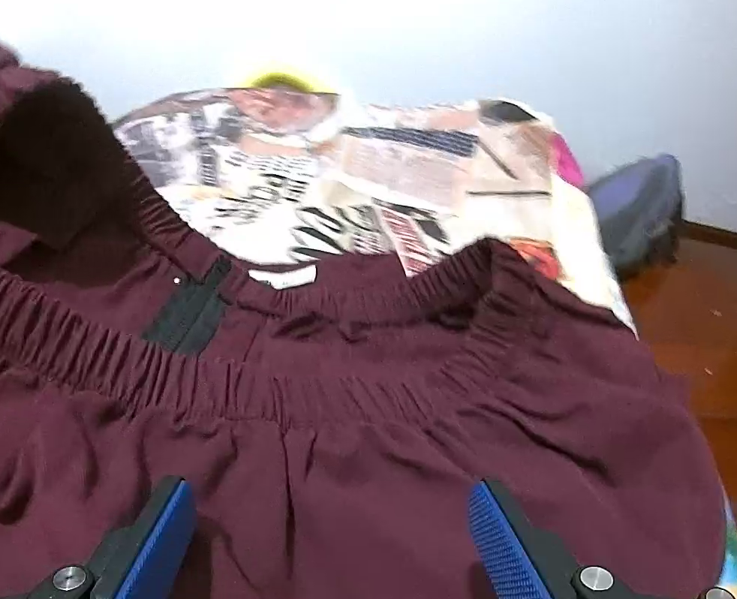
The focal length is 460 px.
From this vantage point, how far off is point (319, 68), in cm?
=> The camera is separated from point (319, 68) by 130.0 centimeters.
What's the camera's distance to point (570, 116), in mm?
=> The depth of point (570, 116) is 1329 millimeters.
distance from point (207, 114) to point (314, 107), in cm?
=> The estimated distance from point (314, 107) to point (207, 114) is 17.2 centimeters.
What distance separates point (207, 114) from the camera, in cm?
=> From the viewpoint of this photo, point (207, 114) is 66.3 centimeters away.
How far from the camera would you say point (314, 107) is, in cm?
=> The range from the camera to point (314, 107) is 71.8 centimeters.
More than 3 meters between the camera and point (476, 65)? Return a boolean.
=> false
